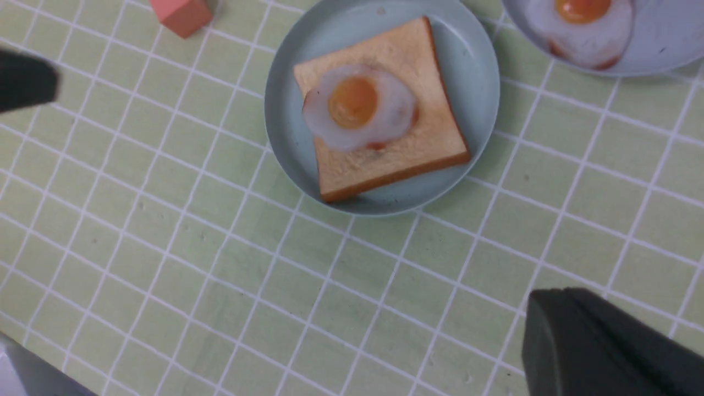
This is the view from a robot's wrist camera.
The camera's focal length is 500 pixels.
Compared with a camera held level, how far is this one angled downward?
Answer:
73 deg.
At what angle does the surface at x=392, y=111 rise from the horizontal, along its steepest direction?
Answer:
2 deg.
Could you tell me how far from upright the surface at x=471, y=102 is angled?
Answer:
75 deg.
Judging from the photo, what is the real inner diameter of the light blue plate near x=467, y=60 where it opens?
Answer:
0.187 metres.
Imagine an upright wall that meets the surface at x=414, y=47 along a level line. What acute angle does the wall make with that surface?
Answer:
87 deg.
